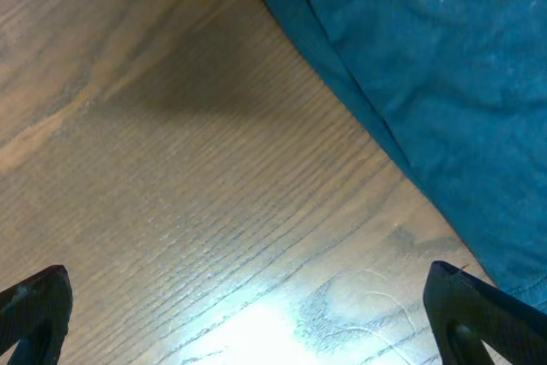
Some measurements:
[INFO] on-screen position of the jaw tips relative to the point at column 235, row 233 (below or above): below
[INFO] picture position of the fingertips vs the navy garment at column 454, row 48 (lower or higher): lower
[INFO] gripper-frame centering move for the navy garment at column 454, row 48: 133 millimeters to the right, then 43 millimeters up
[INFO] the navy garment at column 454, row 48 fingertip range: 218 millimeters
